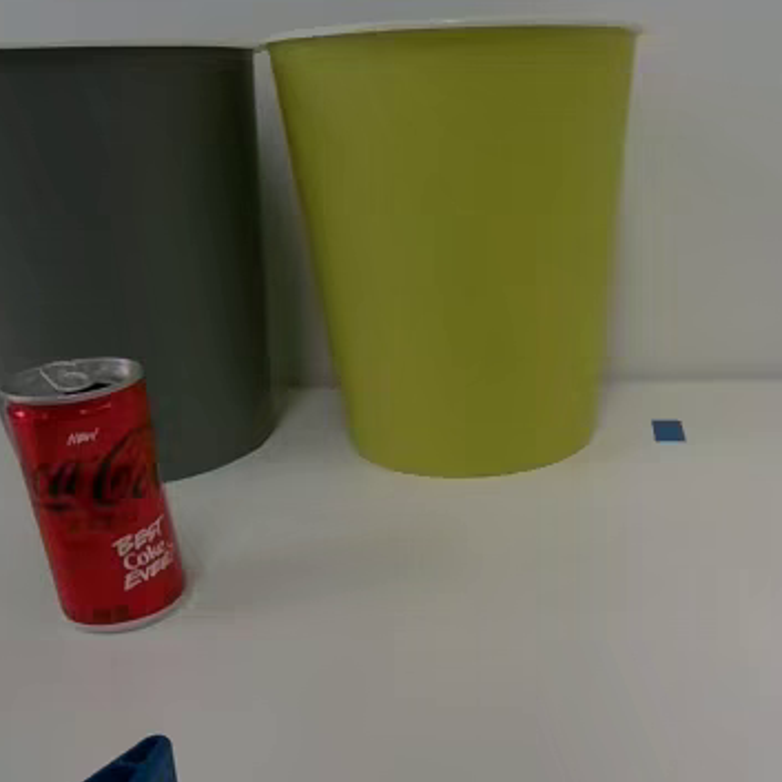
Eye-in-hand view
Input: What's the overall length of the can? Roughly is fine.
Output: 111 millimetres
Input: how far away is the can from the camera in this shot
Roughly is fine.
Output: 334 millimetres
